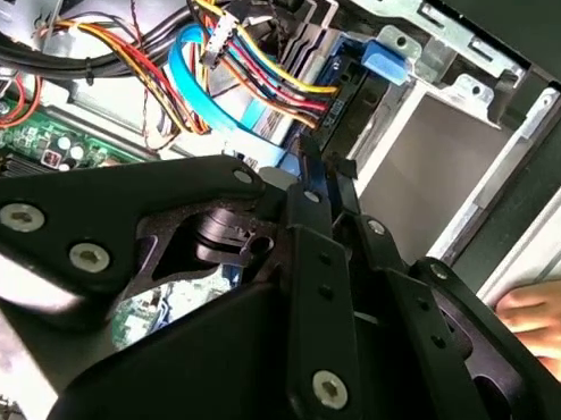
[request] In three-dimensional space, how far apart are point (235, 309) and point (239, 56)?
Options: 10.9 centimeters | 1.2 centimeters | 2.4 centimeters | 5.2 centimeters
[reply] 10.9 centimeters
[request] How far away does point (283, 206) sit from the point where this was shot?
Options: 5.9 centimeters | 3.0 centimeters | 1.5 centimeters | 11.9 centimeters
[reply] 11.9 centimeters
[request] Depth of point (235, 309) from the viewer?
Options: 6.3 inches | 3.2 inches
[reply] 3.2 inches
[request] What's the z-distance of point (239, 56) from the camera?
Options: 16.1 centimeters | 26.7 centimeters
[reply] 16.1 centimeters
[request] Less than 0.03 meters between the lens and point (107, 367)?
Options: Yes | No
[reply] No
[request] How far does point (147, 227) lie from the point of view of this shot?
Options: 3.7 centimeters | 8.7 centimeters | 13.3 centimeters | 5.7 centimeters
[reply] 8.7 centimeters
